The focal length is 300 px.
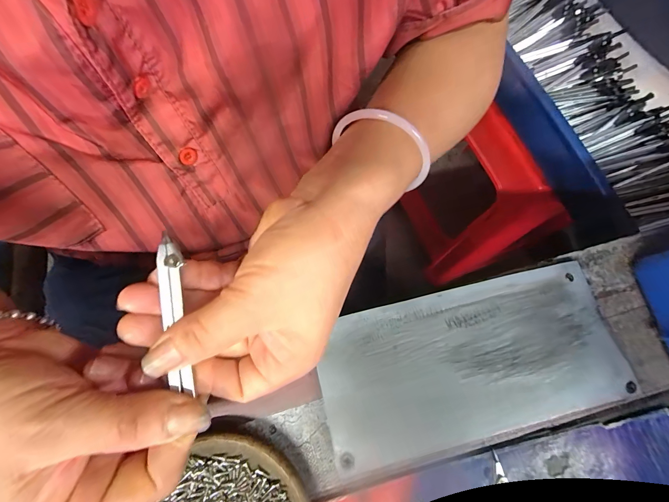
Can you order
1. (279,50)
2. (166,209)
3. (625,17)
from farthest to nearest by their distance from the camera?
(625,17)
(166,209)
(279,50)

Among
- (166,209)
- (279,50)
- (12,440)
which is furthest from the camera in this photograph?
(166,209)

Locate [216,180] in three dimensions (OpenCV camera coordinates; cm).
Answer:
(-9.8, -5.8, 24.7)

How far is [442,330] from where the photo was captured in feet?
0.67

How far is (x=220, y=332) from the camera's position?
129 mm

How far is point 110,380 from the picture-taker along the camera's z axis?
0.476ft

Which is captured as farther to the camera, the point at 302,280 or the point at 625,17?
the point at 625,17

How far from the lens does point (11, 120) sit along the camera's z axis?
15.6 centimetres

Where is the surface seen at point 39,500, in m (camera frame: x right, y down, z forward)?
(-0.118, 0.100, 0.119)

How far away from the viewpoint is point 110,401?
0.13 meters

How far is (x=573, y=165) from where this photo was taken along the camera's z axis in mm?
361

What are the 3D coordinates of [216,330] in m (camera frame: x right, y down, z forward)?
(-0.051, 0.035, 0.129)

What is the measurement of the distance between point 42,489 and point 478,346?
0.23 m

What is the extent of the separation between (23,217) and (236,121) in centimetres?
14.2

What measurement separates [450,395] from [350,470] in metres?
0.08

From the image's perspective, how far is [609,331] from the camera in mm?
207

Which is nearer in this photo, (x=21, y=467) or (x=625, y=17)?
(x=21, y=467)

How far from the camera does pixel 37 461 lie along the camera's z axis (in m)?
0.12

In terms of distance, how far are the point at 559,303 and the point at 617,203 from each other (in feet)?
0.76

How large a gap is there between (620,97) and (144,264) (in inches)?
22.92

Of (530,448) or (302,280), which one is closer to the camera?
(302,280)

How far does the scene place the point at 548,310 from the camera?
0.21m

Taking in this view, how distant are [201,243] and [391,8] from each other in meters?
0.21
